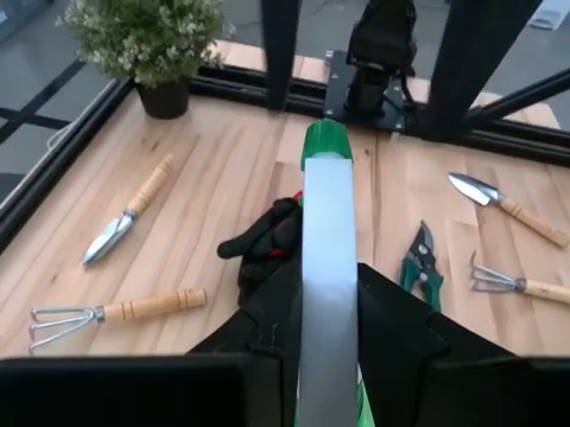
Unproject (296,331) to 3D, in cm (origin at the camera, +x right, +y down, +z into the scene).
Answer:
(0.2, 2.5, 8.2)

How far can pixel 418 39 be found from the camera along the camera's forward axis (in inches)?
110.32

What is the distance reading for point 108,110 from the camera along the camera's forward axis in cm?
55.6

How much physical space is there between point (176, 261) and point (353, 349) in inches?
13.89

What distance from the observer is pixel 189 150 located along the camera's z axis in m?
0.530

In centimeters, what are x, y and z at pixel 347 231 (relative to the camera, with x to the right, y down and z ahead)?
(1.6, 0.5, 10.0)

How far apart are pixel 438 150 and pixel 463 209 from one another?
0.120m

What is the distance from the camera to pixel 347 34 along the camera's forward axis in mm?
2730

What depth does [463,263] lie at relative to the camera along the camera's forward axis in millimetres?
451

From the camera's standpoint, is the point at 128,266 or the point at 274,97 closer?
the point at 274,97

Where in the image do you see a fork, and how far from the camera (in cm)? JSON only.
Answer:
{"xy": [118, 313], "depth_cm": 35.0}

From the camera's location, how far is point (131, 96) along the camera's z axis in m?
0.594

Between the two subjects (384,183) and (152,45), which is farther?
(384,183)

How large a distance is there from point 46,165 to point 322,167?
18.30 inches

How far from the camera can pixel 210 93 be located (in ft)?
2.003

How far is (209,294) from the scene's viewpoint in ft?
1.290

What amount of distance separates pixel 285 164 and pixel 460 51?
43.5 centimetres

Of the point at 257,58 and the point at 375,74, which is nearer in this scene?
the point at 375,74
